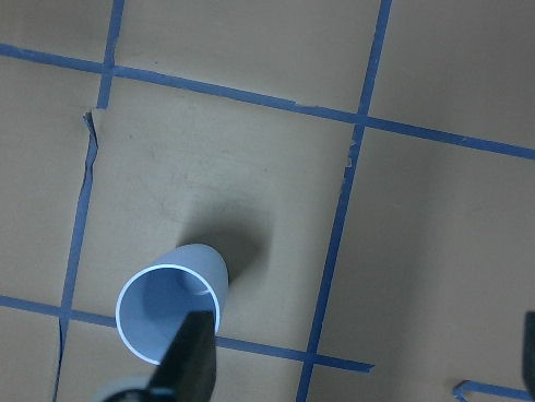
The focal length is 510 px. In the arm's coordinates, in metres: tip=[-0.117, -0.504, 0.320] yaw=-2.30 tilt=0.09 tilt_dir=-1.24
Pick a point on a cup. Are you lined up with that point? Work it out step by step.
Cup: pixel (146, 314)
Where the gripper would land: (327, 191)
Offset right in the image ≈ -0.154 m
Offset up in the image ≈ -0.089 m
Image right, in the arm's axes = (cos(yaw), sin(yaw)) = (cos(-2.30), sin(-2.30)) = (-0.666, -0.746)
Image up, in the arm's axes = (-sin(yaw), cos(yaw)) = (0.746, -0.666)
Move = offset right × image right + offset up × image up = -0.154 × (-0.666, -0.746) + (-0.089) × (0.746, -0.666) = (0.036, 0.174) m
New position = tip + move = (-0.117, -0.504) + (0.036, 0.174) = (-0.081, -0.330) m
Distance to move = √(0.036² + 0.174²) = 0.178 m
Lined up (within 0.02 m)? 0.178 ≥ 0.02, so no
